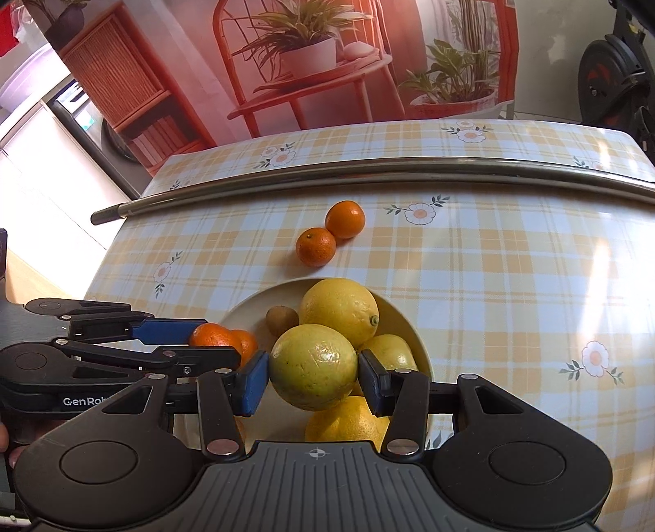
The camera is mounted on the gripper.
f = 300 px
Checking the spot at pixel [102, 437] against the spot at pixel [482, 338], the one with less depth is the spot at pixel [102, 437].
From the lens, the spot at pixel [250, 195] is about 15.2 inches away.
The spot at pixel [344, 334] has a depth from the camera of 7.8 inches.
From the viewpoint of this photo, the spot at pixel [206, 210] is 15.9 inches away.
The segment joining the spot at pixel [250, 195] and the spot at pixel [194, 197] has a length of 3.5 inches.
